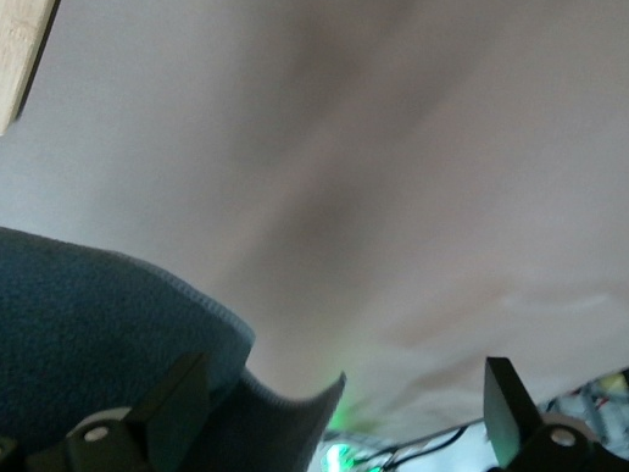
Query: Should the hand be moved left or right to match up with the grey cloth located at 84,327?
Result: left
